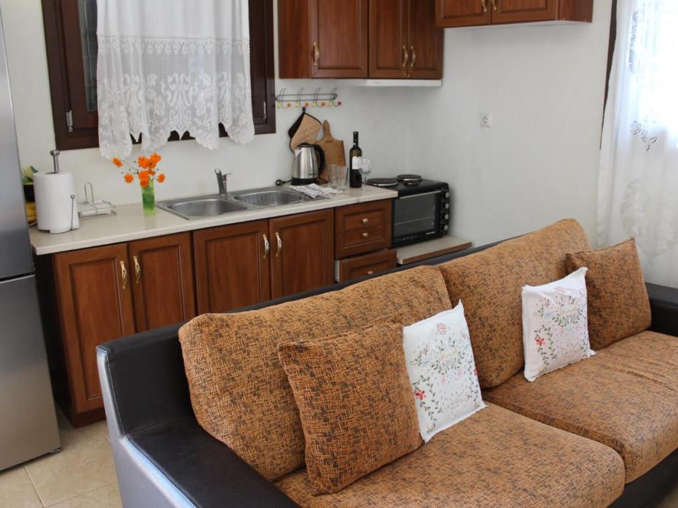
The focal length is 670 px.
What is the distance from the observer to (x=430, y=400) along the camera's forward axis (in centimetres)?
204

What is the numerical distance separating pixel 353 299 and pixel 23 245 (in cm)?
137

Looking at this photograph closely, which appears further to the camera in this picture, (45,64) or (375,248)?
(375,248)

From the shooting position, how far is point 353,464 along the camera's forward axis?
1763 mm

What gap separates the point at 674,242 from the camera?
3.25m

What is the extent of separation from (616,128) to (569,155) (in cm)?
34

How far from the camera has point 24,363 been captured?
2.72 m

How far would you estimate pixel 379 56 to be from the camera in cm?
390

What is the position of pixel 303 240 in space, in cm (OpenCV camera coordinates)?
(-19, -7, 357)

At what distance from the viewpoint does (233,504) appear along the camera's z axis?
59.0 inches

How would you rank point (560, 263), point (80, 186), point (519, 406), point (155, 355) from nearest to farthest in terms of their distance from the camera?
point (155, 355)
point (519, 406)
point (560, 263)
point (80, 186)

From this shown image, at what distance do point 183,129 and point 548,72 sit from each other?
201 centimetres

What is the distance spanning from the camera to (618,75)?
129 inches

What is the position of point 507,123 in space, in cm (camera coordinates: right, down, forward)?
(100, -78, 393)

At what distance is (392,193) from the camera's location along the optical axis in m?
3.90

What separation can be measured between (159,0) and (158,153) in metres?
0.76

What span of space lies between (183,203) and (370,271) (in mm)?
1134

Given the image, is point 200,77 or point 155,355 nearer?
point 155,355

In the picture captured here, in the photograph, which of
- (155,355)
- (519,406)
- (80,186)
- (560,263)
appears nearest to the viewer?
(155,355)

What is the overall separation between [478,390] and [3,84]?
6.60 ft

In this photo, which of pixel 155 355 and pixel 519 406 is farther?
pixel 519 406

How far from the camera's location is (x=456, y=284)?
240cm

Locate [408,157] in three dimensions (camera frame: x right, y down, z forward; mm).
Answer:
(479, -669, 4600)
